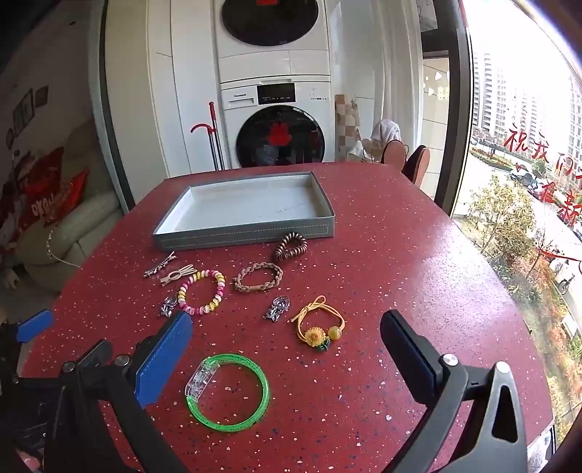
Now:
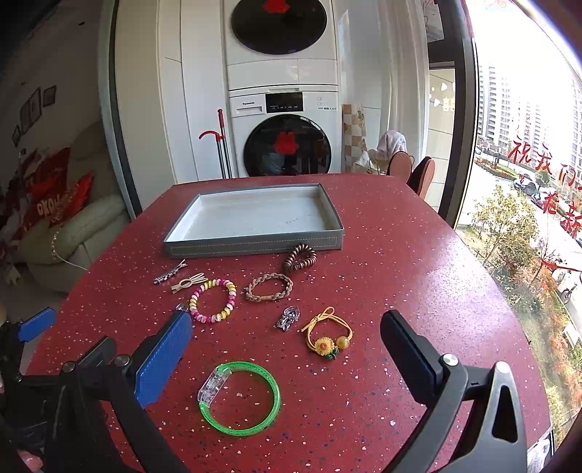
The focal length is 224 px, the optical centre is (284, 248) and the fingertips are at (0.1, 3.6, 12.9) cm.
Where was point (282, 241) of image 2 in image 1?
[272, 229]
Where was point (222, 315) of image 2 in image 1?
[210, 306]
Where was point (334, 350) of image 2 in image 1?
[325, 340]
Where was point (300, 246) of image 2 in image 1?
[290, 235]
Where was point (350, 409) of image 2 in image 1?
[343, 403]
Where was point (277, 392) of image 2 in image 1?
[266, 385]
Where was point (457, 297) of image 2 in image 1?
[454, 284]
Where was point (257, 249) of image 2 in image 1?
[247, 239]
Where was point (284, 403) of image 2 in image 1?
[274, 397]
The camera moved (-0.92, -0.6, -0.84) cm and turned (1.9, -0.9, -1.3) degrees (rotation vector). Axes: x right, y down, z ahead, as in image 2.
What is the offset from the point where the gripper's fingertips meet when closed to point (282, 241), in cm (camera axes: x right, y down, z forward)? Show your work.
Same point in image 1: (272, 229)
Lens distortion: small
Corrected for the turn = (272, 229) rotated by (-1.9, 0.9, 1.3) degrees = (276, 236)
Parallax in x = 276 - 282 = -6 px, too small to triangulate
Depth by eye ≈ 33.3 cm
Right of the camera = (x - centre x) × depth / focal length = (282 - 284) × 33.3 / 224 = -0.3 cm
Down from the camera = (y - centre y) × depth / focal length = (241 - 248) × 33.3 / 224 = -1.0 cm
Offset = (right, down, depth) - fingertips = (-0.3, -1.0, 33.3) - (0.1, 3.6, 12.9) = (-0.4, -4.6, 20.4) cm
Would closing now pinch that exact spot? no
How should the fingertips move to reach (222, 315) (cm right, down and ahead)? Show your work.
Same point in image 1: (210, 306)
Lens distortion: too large to triangulate
Depth by eye ≈ 24.5 cm
Right of the camera ≈ -7.3 cm
Down from the camera ≈ 7.7 cm
Offset = (right, down, depth) - fingertips = (-7.3, 7.7, 24.5) - (0.1, 3.6, 12.9) = (-7.4, 4.1, 11.6) cm
Would closing now pinch that exact spot? no
